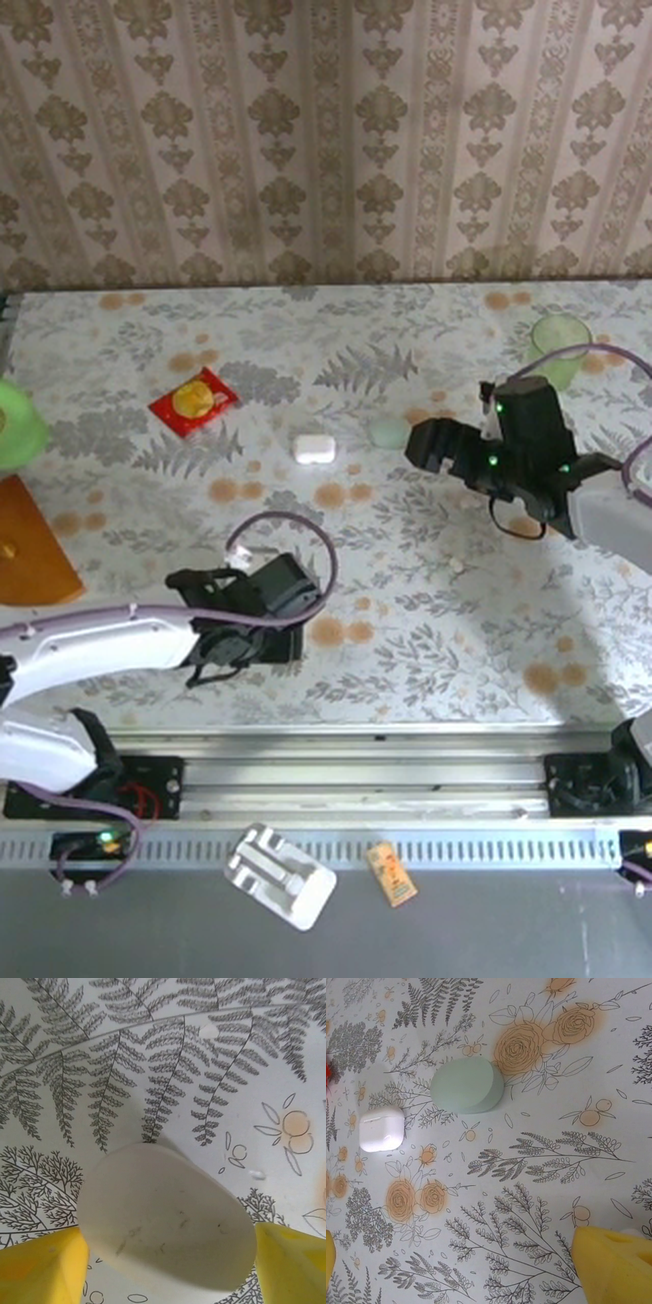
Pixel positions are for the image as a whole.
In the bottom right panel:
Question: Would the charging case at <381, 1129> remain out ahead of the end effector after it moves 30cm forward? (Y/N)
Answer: N

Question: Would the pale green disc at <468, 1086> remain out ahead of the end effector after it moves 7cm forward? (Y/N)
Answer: Y

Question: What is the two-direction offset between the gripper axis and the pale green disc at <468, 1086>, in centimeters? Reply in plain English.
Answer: Relative to where the gripper currently aims, the pale green disc at <468, 1086> lies 1.3cm to the right and 2.5cm up.

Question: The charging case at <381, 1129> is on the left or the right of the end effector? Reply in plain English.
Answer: With respect to the fingers, the charging case at <381, 1129> is located on the left.

